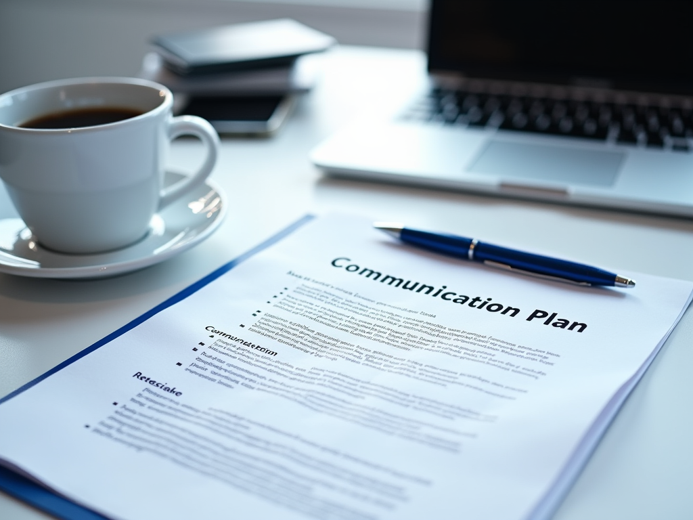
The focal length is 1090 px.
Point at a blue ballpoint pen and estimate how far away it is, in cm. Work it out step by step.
Position in the image: (506, 257)
Endpoints: (373, 224), (633, 286)
Span in pixels = √((633 - 373)² + (286 - 224)²) = 267 px
Actual span ≈ 14.1 cm
Distance from the camera = focal length × actual span / span in pixels = 1090 × 14.1 / 267 = 57.6 cm
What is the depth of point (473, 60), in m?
0.815
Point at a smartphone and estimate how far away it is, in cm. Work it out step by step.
Position in the image: (239, 113)
Endpoints: (175, 110), (287, 114)
Span in pixels = √((287 - 175)² + (114 - 110)²) = 112 px
Actual span ≈ 8.1 cm
Distance from the camera = focal length × actual span / span in pixels = 1090 × 8.1 / 112 = 78.8 cm
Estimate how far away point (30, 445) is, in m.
0.465
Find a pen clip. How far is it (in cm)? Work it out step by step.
Position in the image: (532, 273)
Endpoints: (484, 261), (590, 285)
Span in pixels = √((590 - 484)² + (285 - 261)²) = 109 px
Actual span ≈ 5.8 cm
Distance from the camera = focal length × actual span / span in pixels = 1090 × 5.8 / 109 = 58.0 cm
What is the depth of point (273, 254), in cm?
59.7
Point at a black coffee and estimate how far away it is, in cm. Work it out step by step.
Position in the image: (80, 118)
Endpoints: (19, 124), (141, 111)
Span in pixels = √((141 - 19)² + (124 - 111)²) = 123 px
Actual span ≈ 6.8 cm
Distance from the camera = focal length × actual span / span in pixels = 1090 × 6.8 / 123 = 60.3 cm
